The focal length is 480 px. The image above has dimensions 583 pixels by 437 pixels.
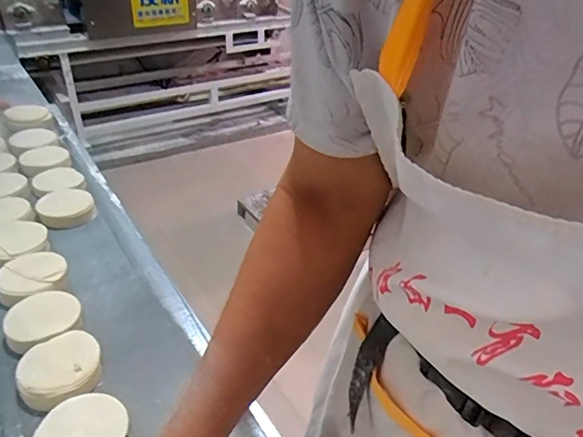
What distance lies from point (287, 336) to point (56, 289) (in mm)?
414

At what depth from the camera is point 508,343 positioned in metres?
0.285

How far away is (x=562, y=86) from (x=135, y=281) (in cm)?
66.8

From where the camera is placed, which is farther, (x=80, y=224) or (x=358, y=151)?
(x=80, y=224)

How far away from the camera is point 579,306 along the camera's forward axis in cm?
19.2

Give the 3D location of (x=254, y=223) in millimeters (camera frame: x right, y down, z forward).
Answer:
(-185, 25, 2441)

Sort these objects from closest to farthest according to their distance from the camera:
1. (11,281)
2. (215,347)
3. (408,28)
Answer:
1. (408,28)
2. (215,347)
3. (11,281)

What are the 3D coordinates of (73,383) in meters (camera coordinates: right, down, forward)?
(-0.248, 0.188, 0.553)

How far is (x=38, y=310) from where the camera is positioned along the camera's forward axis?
0.639 m

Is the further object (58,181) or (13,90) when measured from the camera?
(13,90)

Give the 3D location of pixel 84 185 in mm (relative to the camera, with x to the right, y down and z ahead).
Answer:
(-391, -63, 918)

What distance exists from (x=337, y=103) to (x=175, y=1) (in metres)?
2.655

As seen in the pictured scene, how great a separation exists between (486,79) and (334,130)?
130 millimetres

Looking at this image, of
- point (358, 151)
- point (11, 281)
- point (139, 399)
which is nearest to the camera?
point (358, 151)

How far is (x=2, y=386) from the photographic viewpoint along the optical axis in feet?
1.854

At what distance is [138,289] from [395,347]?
0.442 meters

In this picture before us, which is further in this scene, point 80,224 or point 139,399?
point 80,224

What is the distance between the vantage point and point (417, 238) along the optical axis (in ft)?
1.200

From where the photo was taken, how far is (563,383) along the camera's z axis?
0.256 m

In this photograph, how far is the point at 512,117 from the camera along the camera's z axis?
0.196m

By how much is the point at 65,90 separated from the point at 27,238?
2106 millimetres

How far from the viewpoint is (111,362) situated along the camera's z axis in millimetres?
592

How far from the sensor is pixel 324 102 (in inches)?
12.35
